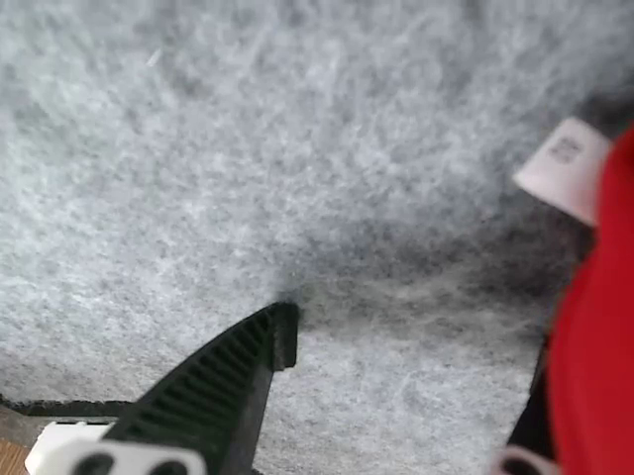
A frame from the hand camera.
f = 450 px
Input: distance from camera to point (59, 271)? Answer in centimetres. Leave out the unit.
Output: 11.0
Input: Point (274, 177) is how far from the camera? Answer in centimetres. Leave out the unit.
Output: 8.0
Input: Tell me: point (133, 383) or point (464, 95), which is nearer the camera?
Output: point (464, 95)
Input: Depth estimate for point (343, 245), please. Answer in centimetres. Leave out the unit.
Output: 8.9
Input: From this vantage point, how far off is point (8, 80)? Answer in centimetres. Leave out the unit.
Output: 7.5
